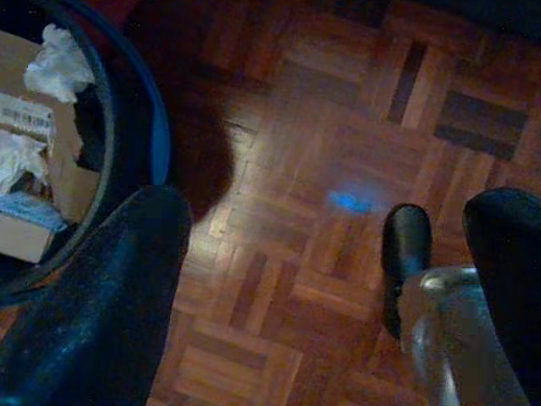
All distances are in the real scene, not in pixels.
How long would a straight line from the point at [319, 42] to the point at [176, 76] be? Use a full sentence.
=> The direct distance between the point at [319, 42] and the point at [176, 76] works out to 9.0 inches.
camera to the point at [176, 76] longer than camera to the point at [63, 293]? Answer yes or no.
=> Yes.
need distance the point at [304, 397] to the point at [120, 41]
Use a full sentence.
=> In the real scene, the point at [304, 397] and the point at [120, 41] are separated by 22.0 inches, point to point.
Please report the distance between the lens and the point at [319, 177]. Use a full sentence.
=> The estimated depth of the point at [319, 177] from the camera is 25.6 inches.
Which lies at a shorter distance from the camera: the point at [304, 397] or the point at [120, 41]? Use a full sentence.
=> Comparing how far the point at [304, 397] and the point at [120, 41] are from the camera, the nearer is the point at [120, 41].
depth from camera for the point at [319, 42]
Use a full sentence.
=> The point at [319, 42] sits 25.0 inches from the camera.
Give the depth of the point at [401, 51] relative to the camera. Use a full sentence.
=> Seen from the camera, the point at [401, 51] lies at a depth of 24.6 inches.
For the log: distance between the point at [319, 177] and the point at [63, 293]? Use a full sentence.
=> Measured in 3D, the distance from the point at [319, 177] to the point at [63, 293] is 23.5 inches.
